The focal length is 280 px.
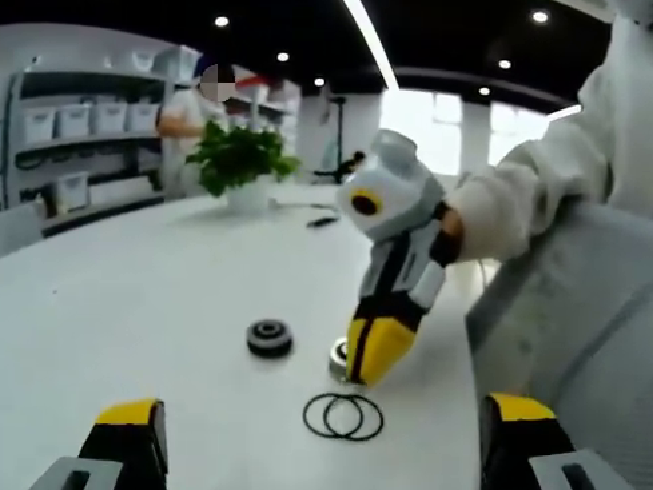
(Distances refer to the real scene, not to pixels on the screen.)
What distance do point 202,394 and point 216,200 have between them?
3.765ft

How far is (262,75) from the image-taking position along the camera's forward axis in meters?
3.926

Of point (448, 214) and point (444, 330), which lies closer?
point (448, 214)

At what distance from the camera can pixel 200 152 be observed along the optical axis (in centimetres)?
77.0

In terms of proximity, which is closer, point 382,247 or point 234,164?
point 382,247

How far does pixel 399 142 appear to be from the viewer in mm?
212

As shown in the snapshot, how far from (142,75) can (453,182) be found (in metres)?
5.019

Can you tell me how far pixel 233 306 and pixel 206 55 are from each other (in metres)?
3.919

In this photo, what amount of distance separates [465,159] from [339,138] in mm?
3581

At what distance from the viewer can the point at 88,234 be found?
0.663 meters

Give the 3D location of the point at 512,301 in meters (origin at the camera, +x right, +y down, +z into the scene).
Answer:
(0.216, 0.060, 0.274)

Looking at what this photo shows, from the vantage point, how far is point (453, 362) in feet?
0.775

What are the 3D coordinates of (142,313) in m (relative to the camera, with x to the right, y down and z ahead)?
(-0.226, 0.079, 0.288)

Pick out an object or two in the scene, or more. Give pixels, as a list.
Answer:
- rings (343, 415)

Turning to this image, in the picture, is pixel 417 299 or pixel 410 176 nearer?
pixel 417 299

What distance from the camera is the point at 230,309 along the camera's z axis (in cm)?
31.9

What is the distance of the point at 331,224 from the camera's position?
76.9 centimetres

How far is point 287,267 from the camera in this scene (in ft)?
1.490
